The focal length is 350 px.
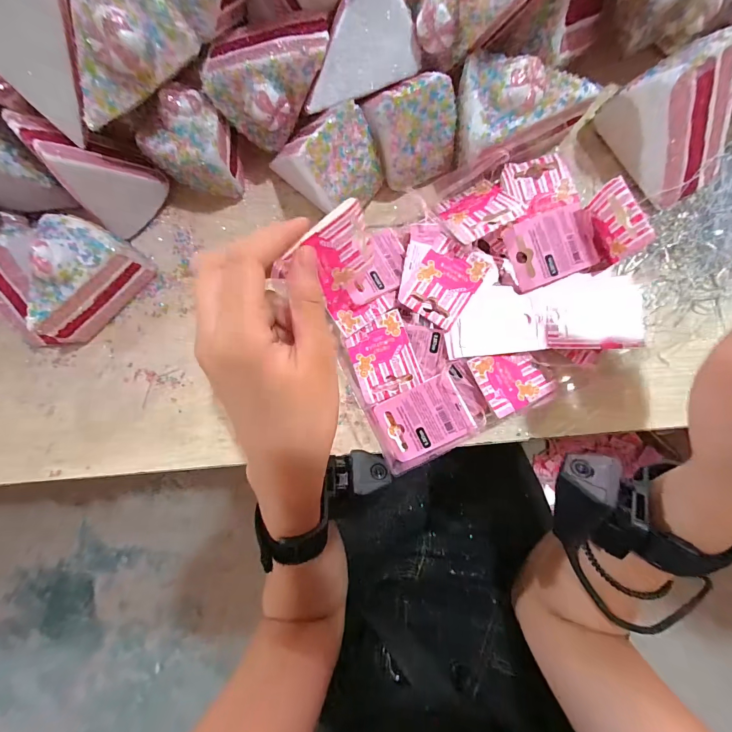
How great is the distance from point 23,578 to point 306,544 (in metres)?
1.446

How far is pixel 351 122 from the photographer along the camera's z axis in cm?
22.6

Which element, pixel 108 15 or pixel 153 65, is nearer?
pixel 108 15

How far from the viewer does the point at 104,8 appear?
0.193 metres

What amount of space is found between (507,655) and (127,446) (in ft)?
1.178

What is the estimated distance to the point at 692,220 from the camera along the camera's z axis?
25.3cm

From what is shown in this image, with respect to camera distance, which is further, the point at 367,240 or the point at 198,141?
the point at 198,141

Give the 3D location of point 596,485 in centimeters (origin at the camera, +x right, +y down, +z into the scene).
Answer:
(12.8, 6.6, 19.2)

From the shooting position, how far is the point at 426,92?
21.9 centimetres

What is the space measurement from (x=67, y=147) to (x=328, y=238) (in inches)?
7.49

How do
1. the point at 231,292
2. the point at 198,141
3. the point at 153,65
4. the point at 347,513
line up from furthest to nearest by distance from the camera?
the point at 347,513, the point at 198,141, the point at 153,65, the point at 231,292

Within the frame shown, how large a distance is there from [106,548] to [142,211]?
3.843 ft

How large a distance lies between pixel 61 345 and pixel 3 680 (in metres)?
1.517

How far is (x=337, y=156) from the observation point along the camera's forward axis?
0.231 m

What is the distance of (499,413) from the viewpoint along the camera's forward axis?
234 mm

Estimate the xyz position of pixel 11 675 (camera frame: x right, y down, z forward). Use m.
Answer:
(-1.091, 0.952, 1.065)

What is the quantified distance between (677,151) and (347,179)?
22.0 centimetres

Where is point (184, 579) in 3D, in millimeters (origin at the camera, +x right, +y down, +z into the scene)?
(-506, 596, 967)

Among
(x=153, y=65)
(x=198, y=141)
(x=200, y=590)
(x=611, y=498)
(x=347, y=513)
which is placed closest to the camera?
(x=611, y=498)

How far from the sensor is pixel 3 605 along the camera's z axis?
1089 millimetres

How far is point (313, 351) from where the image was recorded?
174mm

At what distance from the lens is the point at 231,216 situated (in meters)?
0.288
